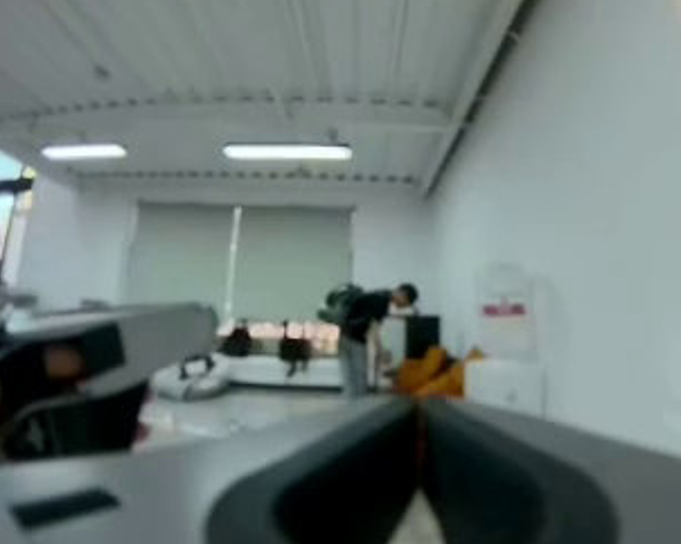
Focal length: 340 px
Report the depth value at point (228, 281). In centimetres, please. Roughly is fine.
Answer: 457 cm.
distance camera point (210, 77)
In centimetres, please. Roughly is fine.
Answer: Looks like 250 cm.
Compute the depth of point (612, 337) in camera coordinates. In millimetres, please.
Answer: Its depth is about 896 mm.
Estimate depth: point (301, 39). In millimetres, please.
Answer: Point (301, 39) sits about 2007 mm away.
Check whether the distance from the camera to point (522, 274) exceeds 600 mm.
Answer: Yes.
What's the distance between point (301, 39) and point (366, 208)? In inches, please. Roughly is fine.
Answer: Approximately 102 in.
